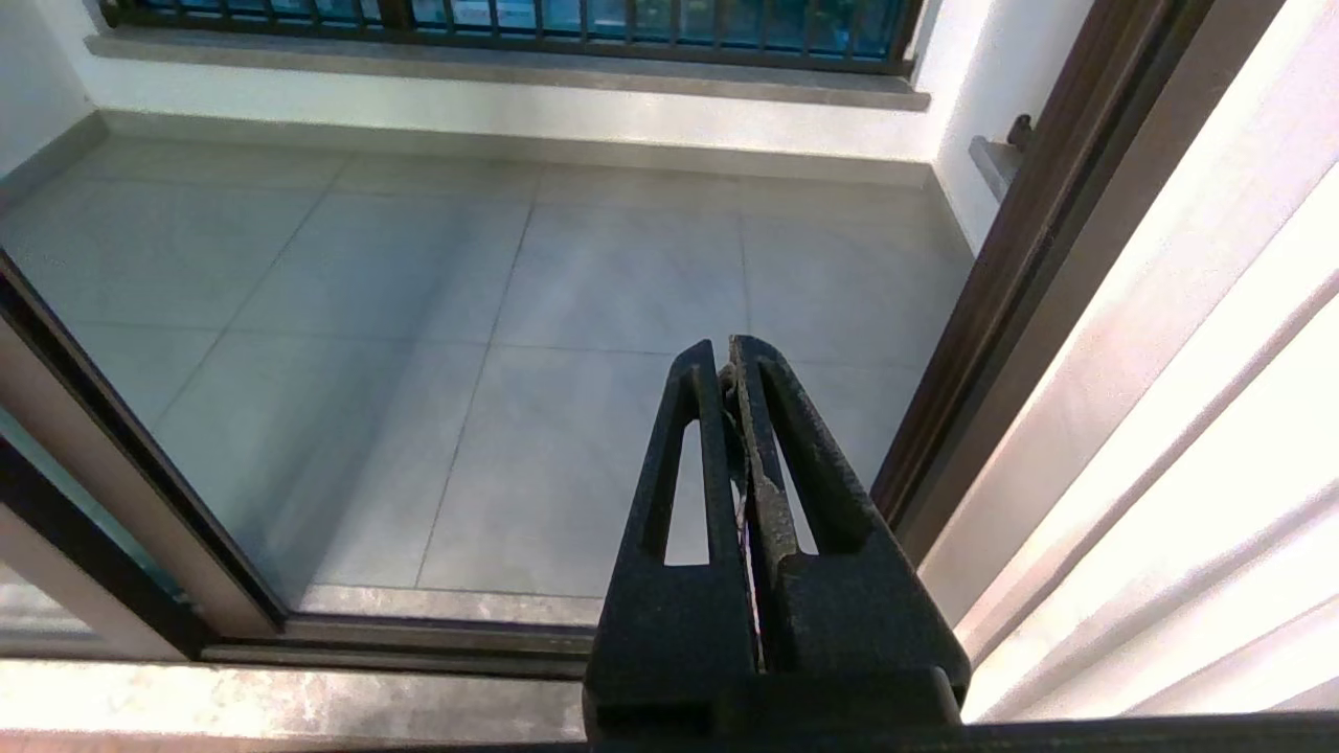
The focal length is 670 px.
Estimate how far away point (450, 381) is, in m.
1.417
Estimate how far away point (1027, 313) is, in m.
0.486
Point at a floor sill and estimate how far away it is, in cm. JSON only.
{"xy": [164, 45], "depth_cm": 183.0}
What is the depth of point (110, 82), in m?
1.893
